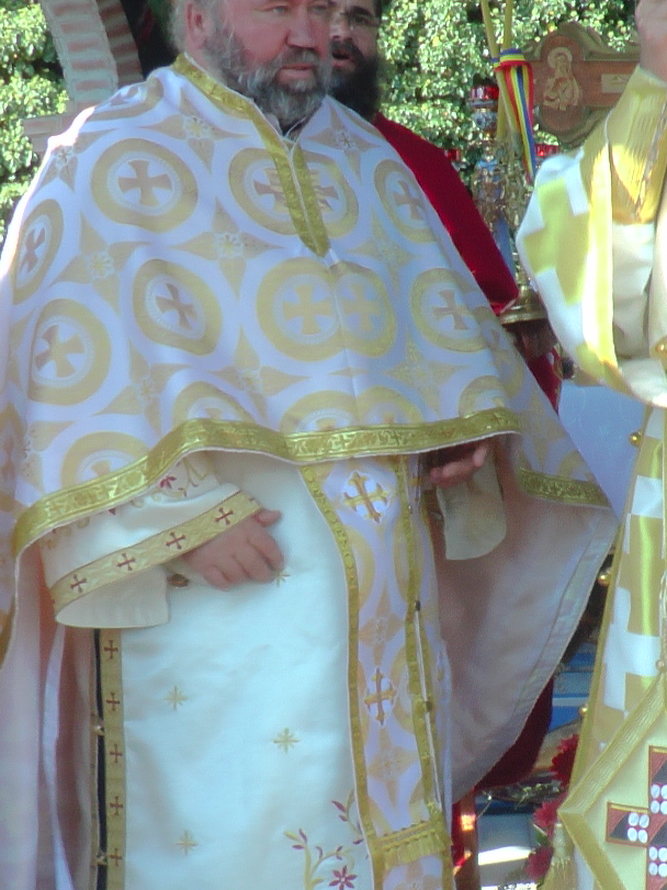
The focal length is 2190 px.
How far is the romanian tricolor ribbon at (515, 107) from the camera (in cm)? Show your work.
Edge pixels: (517, 47), (529, 182)
True span ≈ 23.0 cm
Span in the image = √((529 - 517)² + (182 - 47)²) = 136 px
Distance from the camera = focal length · true span / span in the image = 2190 · 23.0 / 136 = 370.4 cm
